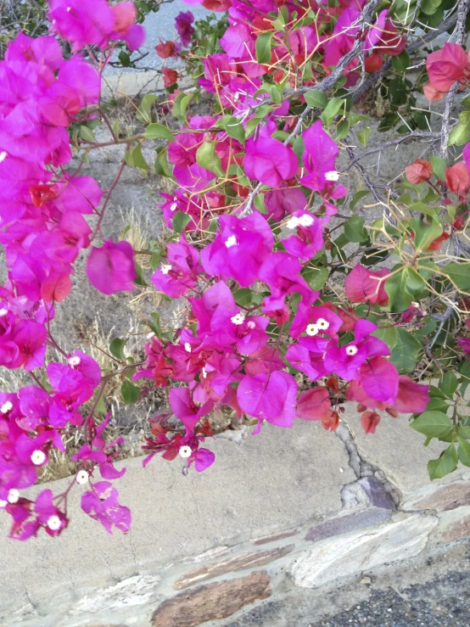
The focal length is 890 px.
In this image, the depth of the green leaf at 433,424 is roughly 0.872 m.
